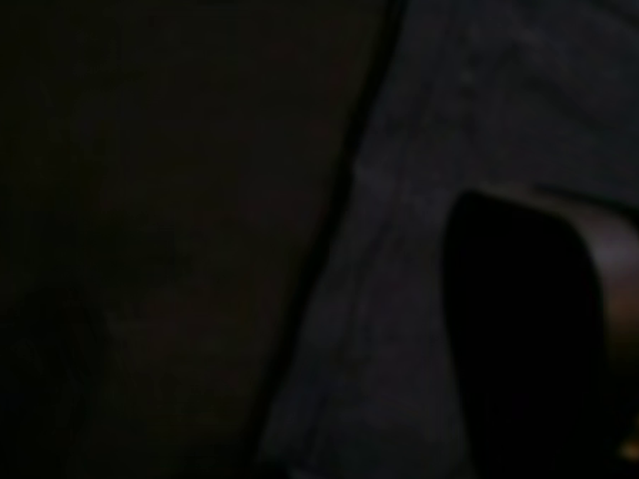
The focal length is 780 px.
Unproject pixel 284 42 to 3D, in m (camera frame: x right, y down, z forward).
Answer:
(-0.011, -0.054, 0.218)

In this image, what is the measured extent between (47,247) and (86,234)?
10 mm

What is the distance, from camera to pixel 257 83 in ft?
0.703

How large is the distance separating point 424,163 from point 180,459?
11.0 cm

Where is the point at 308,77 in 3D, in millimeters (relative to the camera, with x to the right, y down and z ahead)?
(-4, -45, 222)

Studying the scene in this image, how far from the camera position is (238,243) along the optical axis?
211 millimetres

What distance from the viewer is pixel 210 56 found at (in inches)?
8.20

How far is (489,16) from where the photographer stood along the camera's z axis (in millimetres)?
251

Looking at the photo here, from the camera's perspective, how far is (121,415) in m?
0.195

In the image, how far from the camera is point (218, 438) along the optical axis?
0.207 meters

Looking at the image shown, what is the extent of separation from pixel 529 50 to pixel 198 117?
0.363 ft

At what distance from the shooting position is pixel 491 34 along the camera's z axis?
9.88 inches

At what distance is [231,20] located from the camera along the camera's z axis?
21.1cm

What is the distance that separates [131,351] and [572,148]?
154 millimetres

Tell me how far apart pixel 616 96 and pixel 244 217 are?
5.32 inches

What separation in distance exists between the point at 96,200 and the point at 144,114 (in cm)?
2.6

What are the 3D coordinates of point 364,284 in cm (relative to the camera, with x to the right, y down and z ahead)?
(1.2, 1.3, 22.8)

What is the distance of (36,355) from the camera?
0.185 m
